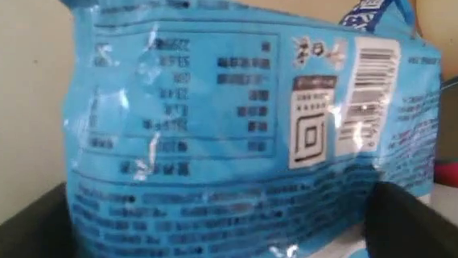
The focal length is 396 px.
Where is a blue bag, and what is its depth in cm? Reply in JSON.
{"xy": [218, 112], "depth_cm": 8.4}
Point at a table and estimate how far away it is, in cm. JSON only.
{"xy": [17, 86], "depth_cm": 12.3}
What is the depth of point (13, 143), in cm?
12.1
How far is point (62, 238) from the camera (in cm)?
9.8
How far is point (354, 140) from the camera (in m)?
0.105
